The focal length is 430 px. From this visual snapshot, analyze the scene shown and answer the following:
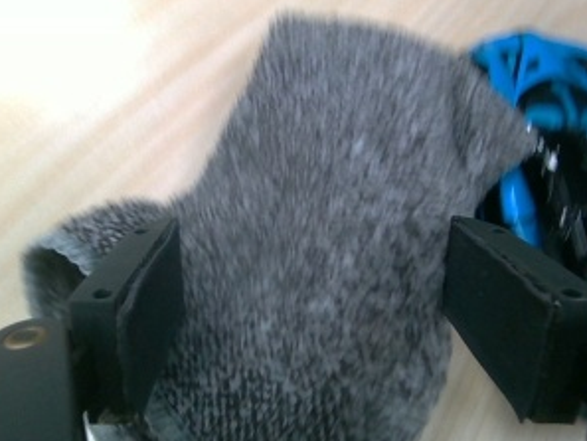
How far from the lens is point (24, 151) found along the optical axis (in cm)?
15.6

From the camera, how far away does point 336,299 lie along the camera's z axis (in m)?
0.105

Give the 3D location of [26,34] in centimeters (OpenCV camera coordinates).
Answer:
(-11.5, -8.0, 17.8)

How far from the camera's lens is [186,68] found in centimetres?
17.7

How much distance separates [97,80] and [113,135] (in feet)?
0.094

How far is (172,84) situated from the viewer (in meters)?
0.174

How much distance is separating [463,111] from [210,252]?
89 mm

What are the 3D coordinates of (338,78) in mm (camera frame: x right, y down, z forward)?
(15, -48, 145)

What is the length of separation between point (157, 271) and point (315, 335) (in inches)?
1.58

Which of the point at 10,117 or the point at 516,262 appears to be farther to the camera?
the point at 10,117

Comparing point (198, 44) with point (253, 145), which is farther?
point (198, 44)

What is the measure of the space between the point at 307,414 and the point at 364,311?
1.05 inches

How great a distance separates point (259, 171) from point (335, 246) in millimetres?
36

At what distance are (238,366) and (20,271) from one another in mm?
91

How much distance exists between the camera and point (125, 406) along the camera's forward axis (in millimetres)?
67

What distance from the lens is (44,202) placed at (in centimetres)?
14.9

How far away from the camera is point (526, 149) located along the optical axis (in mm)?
130

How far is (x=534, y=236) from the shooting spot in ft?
0.430

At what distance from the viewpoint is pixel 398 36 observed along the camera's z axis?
5.96 inches

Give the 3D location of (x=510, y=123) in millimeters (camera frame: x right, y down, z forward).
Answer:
(65, -29, 132)

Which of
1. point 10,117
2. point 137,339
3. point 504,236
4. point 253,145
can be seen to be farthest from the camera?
point 10,117

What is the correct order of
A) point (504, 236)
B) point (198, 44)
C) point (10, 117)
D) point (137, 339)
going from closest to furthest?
point (137, 339) → point (504, 236) → point (10, 117) → point (198, 44)
